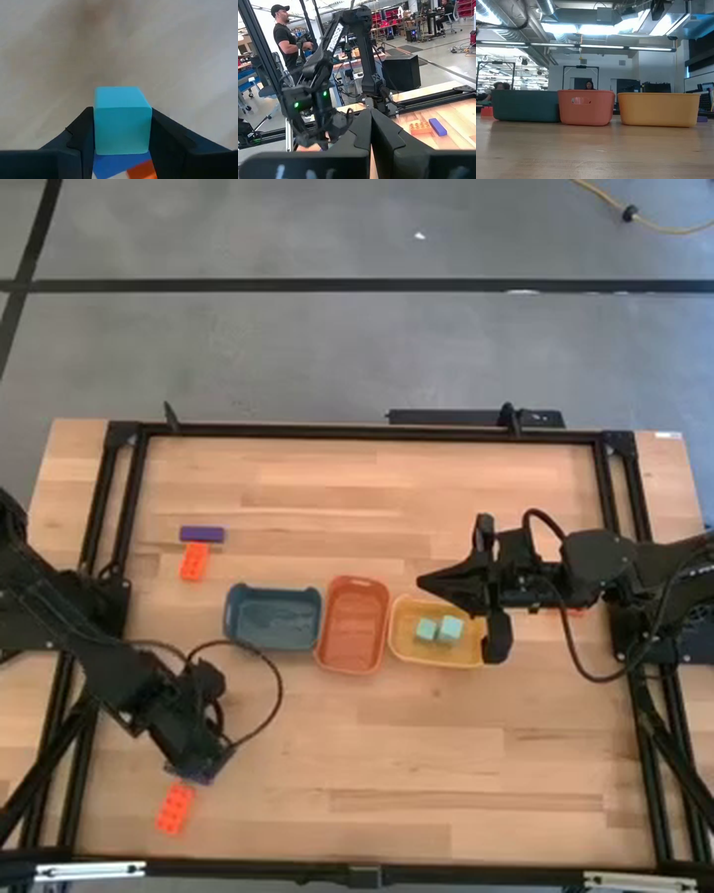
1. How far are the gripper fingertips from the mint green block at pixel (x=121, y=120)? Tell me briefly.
0.8 inches.
